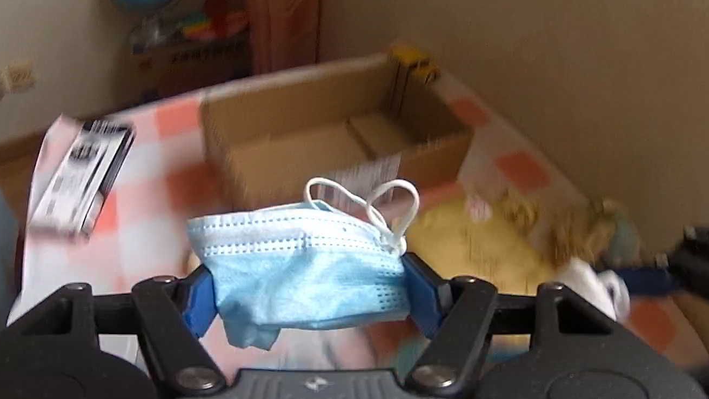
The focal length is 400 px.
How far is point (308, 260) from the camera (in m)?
0.120
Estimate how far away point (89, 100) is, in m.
1.187
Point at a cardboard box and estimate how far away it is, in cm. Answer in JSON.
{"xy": [361, 124], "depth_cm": 45.0}
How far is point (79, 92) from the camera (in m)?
1.156
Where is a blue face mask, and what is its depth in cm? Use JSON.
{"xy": [303, 265], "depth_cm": 12.0}
